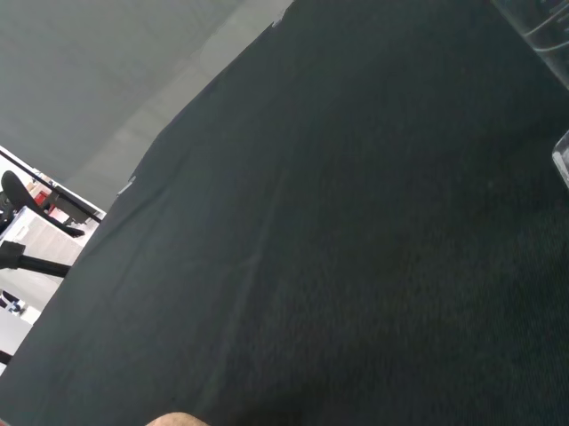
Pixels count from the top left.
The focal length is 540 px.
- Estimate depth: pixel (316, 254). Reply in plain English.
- 24.7 cm or so.
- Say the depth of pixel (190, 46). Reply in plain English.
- Somewhere near 166.1 cm.
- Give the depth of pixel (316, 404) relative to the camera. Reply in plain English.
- 18.2 cm or so.
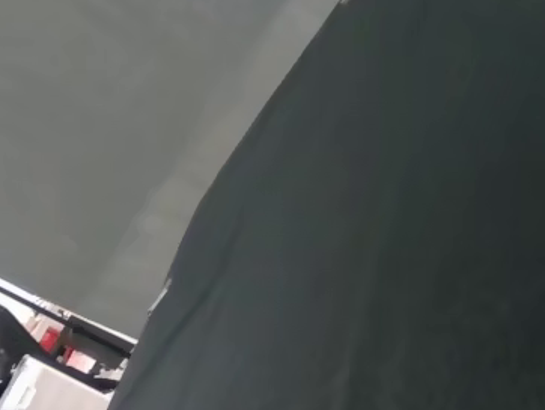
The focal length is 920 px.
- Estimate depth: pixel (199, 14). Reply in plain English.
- 168.6 cm or so.
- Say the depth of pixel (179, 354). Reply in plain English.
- Somewhere near 61.5 cm.
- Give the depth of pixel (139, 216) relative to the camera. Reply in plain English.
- 202.0 cm or so.
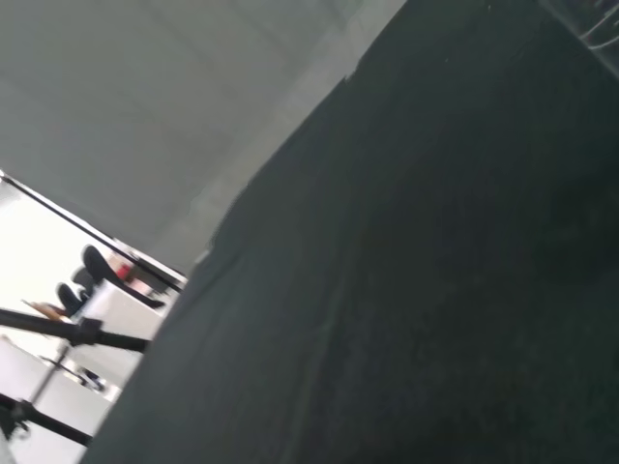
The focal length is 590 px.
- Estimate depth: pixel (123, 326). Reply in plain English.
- 255.9 cm or so.
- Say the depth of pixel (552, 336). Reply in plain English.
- Somewhere near 16.7 cm.
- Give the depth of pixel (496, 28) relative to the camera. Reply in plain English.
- 38.5 cm or so.
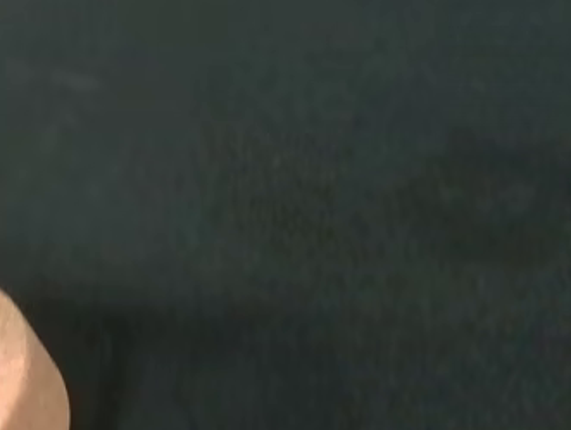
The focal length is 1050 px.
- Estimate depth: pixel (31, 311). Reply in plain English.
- 30.5 cm or so.
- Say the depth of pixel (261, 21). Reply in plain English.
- Somewhere near 37.9 cm.
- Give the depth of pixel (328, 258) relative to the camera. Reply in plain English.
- 29.6 cm or so.
